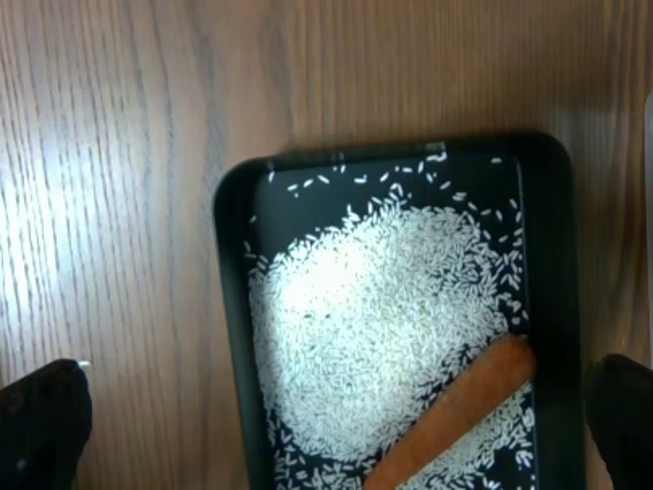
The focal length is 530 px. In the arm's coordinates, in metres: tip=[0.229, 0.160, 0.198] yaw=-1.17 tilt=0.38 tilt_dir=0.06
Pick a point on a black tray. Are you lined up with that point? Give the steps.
Black tray: at (532, 168)
Spot straight below the gripper: (284, 221)
Error right in the picture ~ 0.142 m
Error up in the picture ~ 0.031 m
Picture right, in the arm's axes = (cos(yaw), sin(yaw)) = (cos(-1.17), sin(-1.17)) = (0.390, -0.921)
Picture up, in the arm's axes = (-sin(yaw), cos(yaw)) = (0.921, 0.390)
Move = error right * picture right + error up * picture up = 0.142 * (0.390, -0.921) + 0.031 * (0.921, 0.390) = (0.084, -0.119) m
Target = tip + move = (0.229, 0.160) + (0.084, -0.119) = (0.313, 0.041) m
Length of the move = sqrt(0.084**2 + (-0.119)**2) = 0.146 m
Lined up (within 0.02 m)? 0.146 >= 0.02, so no
